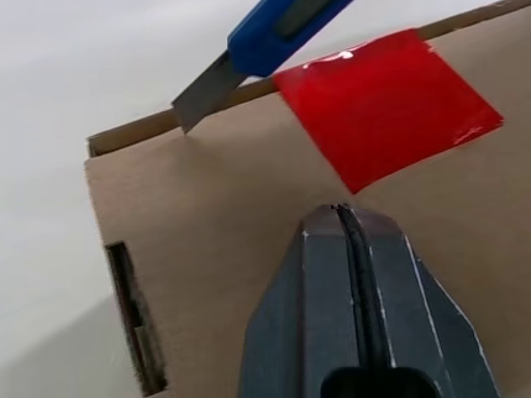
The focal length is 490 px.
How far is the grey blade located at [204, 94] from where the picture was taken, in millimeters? 129 millimeters
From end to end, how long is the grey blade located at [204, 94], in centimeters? 2.2 centimeters
